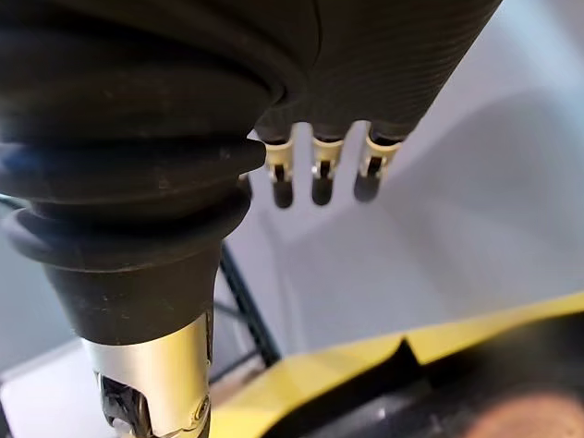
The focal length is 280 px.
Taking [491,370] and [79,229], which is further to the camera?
[491,370]

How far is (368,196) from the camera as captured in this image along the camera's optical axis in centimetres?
17.9

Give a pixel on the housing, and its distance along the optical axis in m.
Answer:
(478, 385), 0.211 m

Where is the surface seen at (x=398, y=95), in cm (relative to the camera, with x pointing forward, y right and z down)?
(7.5, 2.8, -3.2)

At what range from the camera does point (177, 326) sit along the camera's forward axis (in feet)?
0.220

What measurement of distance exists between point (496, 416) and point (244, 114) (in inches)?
9.36

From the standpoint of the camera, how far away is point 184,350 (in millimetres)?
70

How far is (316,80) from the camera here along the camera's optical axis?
6.9 cm

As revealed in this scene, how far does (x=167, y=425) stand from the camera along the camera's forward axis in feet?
0.244

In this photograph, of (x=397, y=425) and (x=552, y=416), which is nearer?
(x=552, y=416)

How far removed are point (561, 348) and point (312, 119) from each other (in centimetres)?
25.0

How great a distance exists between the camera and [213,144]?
5.2 centimetres

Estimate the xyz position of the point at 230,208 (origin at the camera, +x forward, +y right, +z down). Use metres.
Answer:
(0.063, -0.014, -0.002)

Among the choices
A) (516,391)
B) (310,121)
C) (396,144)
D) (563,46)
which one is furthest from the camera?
(563,46)

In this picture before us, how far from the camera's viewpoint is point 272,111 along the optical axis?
0.083m

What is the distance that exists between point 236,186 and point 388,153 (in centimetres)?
9.0

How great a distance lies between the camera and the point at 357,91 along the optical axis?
0.073m

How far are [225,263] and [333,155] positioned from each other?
73.8cm
